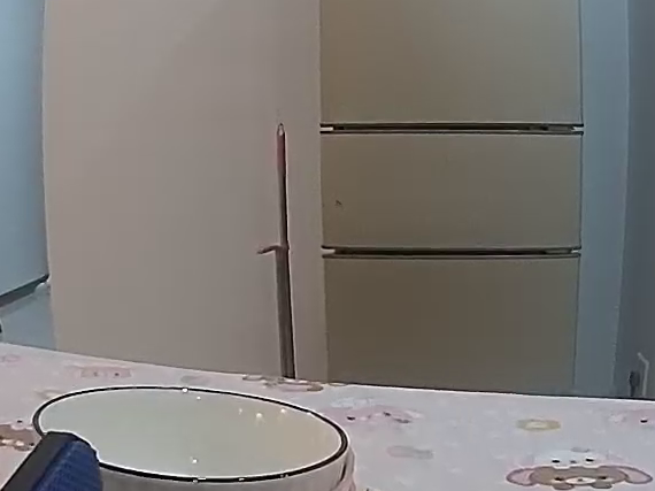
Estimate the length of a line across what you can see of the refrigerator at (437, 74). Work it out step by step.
Real size ≈ 50.9 cm
Endpoints: (321, 75), (580, 74)
Apparent size = √((580 − 321)² + (75 − 74)²) = 259 px
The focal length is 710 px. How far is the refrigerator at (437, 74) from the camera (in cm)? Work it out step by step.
Depth = focal length × real size ÷ apparent size = 710 × 50.9 ÷ 259 = 139.5 cm
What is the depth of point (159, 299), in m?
1.937
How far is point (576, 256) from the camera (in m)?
1.381
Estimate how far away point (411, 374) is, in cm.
142.7
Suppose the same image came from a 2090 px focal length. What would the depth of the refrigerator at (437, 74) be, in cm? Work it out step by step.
Depth = focal length × real size ÷ apparent size = 2090 × 50.9 ÷ 259 = 410.7 cm
